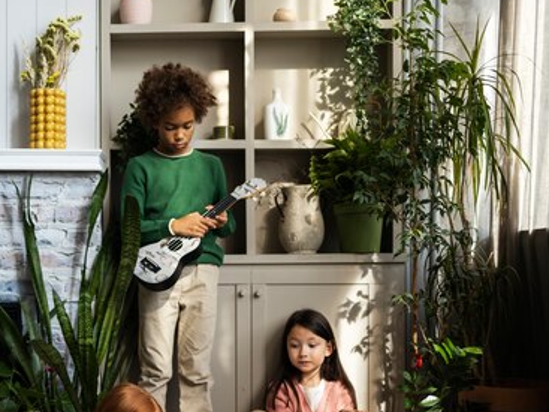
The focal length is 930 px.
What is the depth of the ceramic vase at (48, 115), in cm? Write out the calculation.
Edge pixels: (48, 87), (48, 149)
True size ≈ 23.9 cm
Size in the image = 149 − 87 = 62 px
Depth = focal length × true size ÷ size in the image = 930 × 23.9 ÷ 62 = 358.5 cm
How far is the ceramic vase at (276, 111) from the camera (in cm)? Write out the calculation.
Edge pixels: (276, 87), (276, 140)
True size ≈ 21.6 cm
Size in the image = 140 − 87 = 53 px
Depth = focal length × true size ÷ size in the image = 930 × 21.6 ÷ 53 = 379.0 cm
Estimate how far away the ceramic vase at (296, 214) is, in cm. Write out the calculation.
Edge pixels: (294, 183), (303, 254)
True size ≈ 28.4 cm
Size in the image = √((303 − 294)² + (254 − 183)²) = 72 px
Depth = focal length × true size ÷ size in the image = 930 × 28.4 ÷ 72 = 366.8 cm
